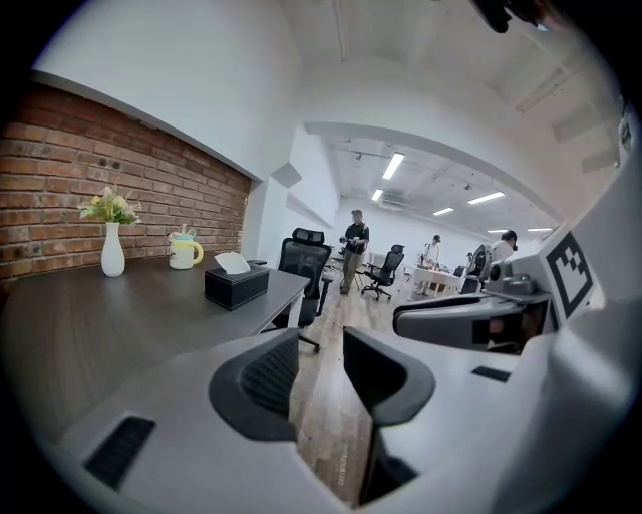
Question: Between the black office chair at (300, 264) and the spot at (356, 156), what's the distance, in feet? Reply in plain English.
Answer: They're about 10.4 ft apart.

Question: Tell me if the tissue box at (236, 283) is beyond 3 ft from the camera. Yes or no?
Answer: no

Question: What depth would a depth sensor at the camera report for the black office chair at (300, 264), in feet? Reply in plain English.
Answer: Approximately 5.0 ft.

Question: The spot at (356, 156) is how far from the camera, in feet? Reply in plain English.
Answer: Somewhere near 10.4 ft.

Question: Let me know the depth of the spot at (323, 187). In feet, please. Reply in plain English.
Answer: Estimated at 10.6 ft.

